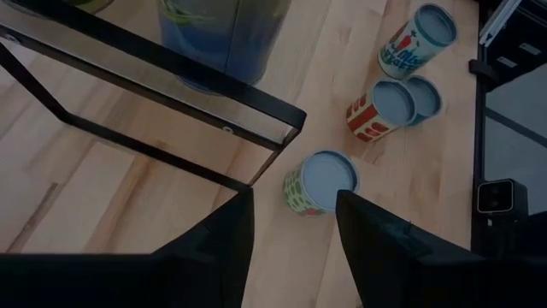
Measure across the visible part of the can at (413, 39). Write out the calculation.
Actual size ~ 5.8 cm
Endpoints: (403, 25), (429, 59)
Apparent size = sqrt((429 - 403)**2 + (59 - 25)**2) = 43 px
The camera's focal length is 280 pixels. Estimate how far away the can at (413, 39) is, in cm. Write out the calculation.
Distance from the camera = focal length * actual size / apparent size = 280 * 5.8 / 43 = 37.8 cm
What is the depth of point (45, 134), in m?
0.268
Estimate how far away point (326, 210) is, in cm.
26.5
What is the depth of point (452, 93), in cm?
44.8
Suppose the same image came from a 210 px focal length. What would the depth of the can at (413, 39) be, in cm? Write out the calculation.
Distance from the camera = focal length * actual size / apparent size = 210 * 5.8 / 43 = 28.3 cm
